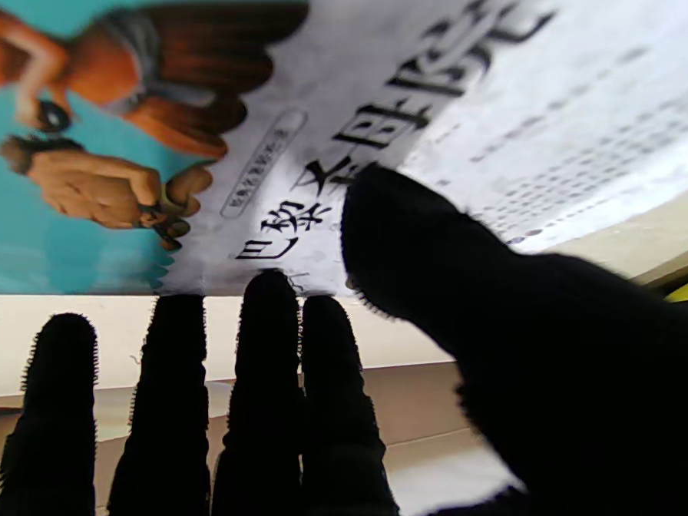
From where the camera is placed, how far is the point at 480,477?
1.620 ft

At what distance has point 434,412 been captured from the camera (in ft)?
1.683

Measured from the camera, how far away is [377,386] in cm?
50.4

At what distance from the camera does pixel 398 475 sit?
1.509 ft

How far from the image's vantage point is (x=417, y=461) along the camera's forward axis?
1.556 ft

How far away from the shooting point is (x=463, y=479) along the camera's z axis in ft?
1.590
